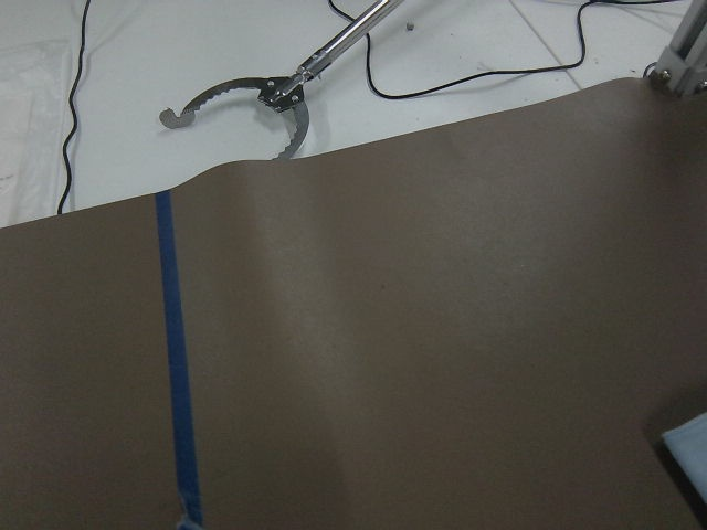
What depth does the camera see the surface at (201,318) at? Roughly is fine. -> 29 centimeters
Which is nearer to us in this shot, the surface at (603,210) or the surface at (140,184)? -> the surface at (603,210)
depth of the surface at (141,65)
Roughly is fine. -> 59 centimeters
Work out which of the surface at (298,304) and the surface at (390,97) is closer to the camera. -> the surface at (298,304)
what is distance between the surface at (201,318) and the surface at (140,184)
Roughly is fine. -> 26 centimeters
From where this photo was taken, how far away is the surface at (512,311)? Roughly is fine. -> 29 centimeters
